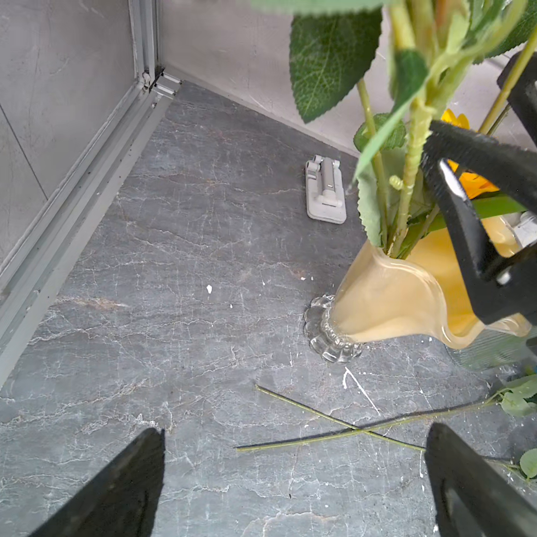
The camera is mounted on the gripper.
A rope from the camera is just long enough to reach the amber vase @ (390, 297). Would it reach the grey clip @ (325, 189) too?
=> No.
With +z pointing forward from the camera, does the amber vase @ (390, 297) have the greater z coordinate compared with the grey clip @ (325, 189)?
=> No.
